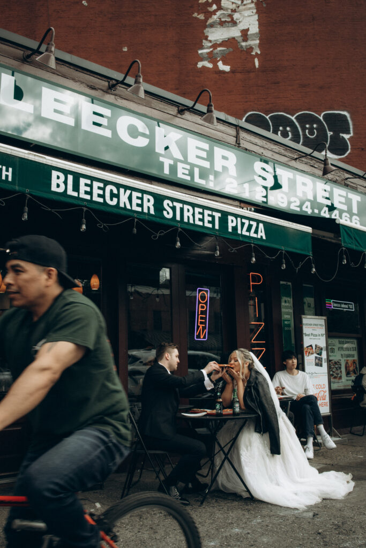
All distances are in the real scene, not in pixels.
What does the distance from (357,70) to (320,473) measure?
46.4ft

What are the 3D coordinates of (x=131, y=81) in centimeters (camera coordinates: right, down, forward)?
(-70, -262, 657)

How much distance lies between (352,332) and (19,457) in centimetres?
693

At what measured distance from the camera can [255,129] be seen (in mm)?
8133

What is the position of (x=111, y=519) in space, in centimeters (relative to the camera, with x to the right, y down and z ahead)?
(-31, 106, 209)

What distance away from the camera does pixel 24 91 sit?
5.37 metres

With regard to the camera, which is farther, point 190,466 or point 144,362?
point 144,362

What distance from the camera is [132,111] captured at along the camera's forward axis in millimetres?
6344

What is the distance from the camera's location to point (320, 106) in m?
15.7

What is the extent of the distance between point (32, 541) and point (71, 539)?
0.71 feet

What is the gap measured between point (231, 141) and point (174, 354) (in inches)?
160

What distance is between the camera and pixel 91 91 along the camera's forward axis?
618cm

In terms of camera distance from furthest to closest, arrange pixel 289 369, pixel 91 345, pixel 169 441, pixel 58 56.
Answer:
pixel 289 369, pixel 58 56, pixel 169 441, pixel 91 345

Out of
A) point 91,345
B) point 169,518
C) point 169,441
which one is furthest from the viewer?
point 169,441

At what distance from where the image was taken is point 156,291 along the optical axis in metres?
6.78

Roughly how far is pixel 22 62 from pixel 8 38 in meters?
0.28

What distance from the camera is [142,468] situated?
519cm

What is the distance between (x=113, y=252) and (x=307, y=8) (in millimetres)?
13335

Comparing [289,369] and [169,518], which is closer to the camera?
[169,518]

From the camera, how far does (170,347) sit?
515cm

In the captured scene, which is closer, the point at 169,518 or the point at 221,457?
the point at 169,518

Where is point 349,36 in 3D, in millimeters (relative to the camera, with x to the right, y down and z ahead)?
(5367, -7696, 15680)

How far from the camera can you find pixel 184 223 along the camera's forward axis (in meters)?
5.68
